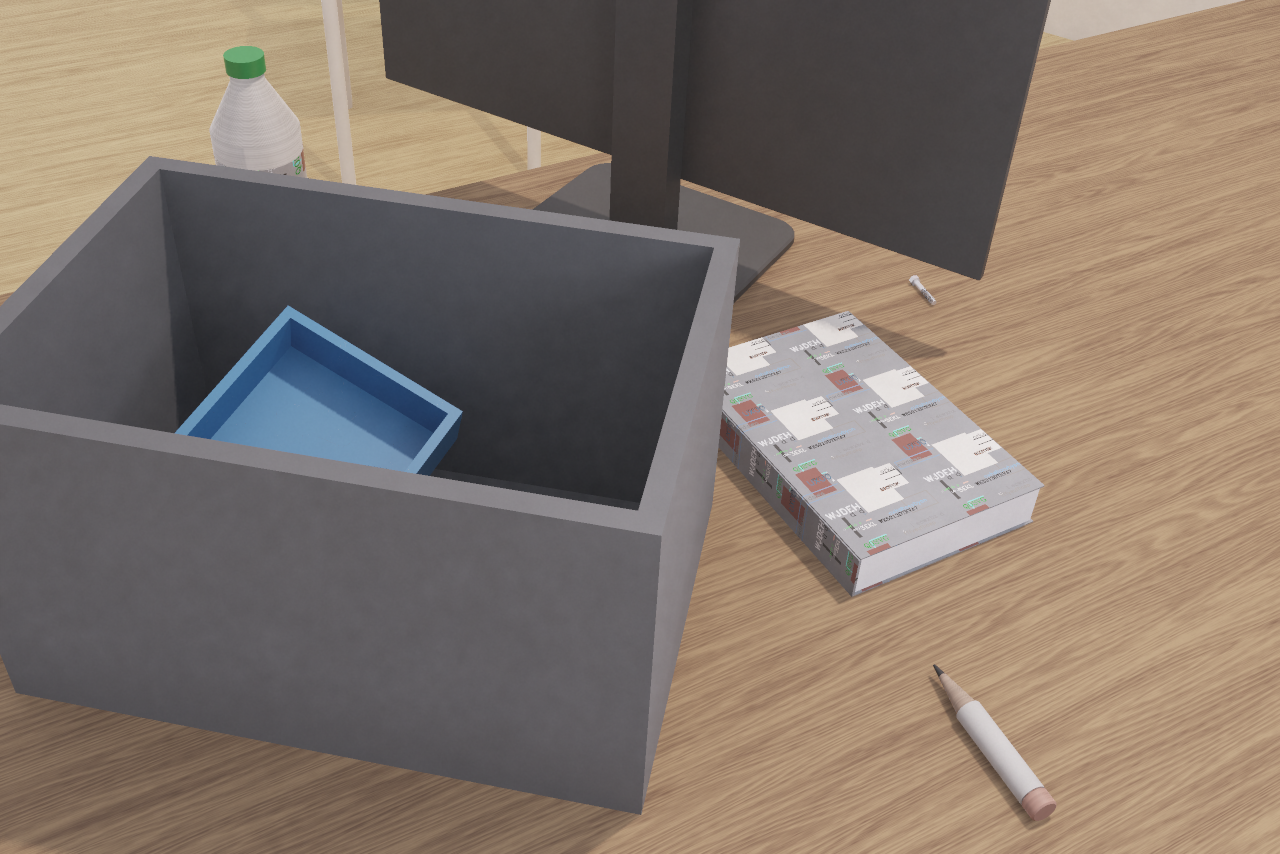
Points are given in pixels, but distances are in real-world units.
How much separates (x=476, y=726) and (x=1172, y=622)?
18.31 inches

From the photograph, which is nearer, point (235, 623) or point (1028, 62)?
point (235, 623)

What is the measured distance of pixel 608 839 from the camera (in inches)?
29.21

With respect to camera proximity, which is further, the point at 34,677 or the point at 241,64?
the point at 241,64

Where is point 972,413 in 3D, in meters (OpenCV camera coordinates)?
(0.257, -0.010, 1.042)

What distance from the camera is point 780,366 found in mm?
1019

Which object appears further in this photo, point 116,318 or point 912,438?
point 912,438

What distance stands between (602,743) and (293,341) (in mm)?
337

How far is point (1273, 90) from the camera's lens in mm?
1505

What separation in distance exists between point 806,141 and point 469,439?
1.206 feet

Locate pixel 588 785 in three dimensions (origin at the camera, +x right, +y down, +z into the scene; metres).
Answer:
(-0.029, 0.199, 0.747)

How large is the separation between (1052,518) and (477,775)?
1.477ft

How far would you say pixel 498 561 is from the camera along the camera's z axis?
0.645 metres

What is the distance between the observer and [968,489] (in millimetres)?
922

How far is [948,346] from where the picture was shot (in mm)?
1108

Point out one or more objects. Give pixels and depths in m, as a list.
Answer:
- marker [999,751]: 0.779 m
- monitor [753,109]: 1.078 m

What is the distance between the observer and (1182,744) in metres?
0.808

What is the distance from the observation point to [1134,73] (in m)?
1.524
